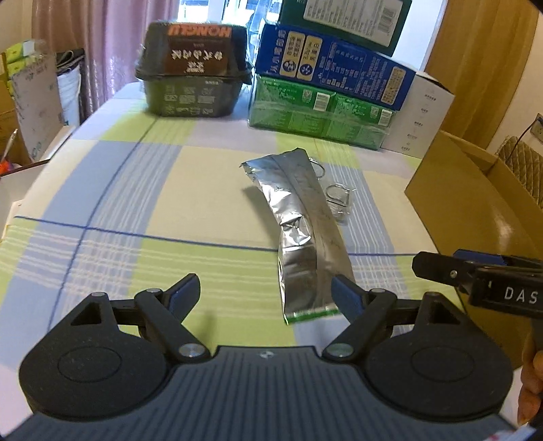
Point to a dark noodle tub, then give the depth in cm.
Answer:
(191, 71), 34.1 cm

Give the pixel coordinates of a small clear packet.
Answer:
(337, 200)

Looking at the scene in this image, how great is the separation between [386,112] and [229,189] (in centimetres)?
33.1

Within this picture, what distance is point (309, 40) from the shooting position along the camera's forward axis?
324mm

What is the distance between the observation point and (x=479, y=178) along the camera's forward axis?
0.231m

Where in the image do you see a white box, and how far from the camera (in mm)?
(421,118), 435 mm

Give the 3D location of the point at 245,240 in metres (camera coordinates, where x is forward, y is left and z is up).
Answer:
(0.264, 0.023, -0.024)

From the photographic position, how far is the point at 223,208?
0.945 feet

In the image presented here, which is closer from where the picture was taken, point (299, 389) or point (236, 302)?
point (299, 389)

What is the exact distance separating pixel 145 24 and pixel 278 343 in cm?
150.2

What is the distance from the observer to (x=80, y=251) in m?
0.207

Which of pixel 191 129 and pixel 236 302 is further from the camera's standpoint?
pixel 191 129

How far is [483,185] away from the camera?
0.225 metres

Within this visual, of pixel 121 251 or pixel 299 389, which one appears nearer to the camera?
pixel 299 389

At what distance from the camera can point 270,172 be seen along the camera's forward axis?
0.251 meters

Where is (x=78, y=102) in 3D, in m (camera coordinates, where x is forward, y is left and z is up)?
(1.022, 1.054, 0.640)

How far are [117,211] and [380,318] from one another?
0.276 meters

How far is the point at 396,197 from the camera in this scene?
376 millimetres

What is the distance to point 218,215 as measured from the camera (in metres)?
0.279

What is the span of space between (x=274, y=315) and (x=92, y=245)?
0.195m

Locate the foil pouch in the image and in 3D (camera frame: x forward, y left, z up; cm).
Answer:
(305, 231), at (22.3, -3.4, -1.3)
